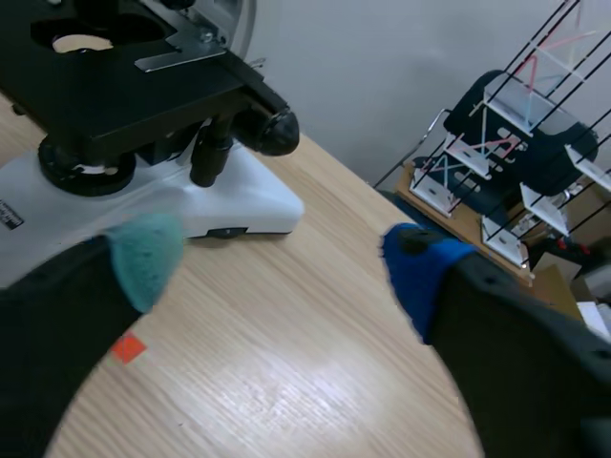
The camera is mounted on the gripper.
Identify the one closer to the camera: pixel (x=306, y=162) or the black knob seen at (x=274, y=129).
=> The black knob seen at (x=274, y=129)
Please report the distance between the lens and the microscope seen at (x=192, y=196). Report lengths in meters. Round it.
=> 0.34 meters
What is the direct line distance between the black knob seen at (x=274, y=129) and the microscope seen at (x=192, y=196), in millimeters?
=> 96 millimeters
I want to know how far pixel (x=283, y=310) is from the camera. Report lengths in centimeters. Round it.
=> 37 centimeters
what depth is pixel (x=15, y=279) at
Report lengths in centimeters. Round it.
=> 26 centimeters
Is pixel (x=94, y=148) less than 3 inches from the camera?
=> Nope
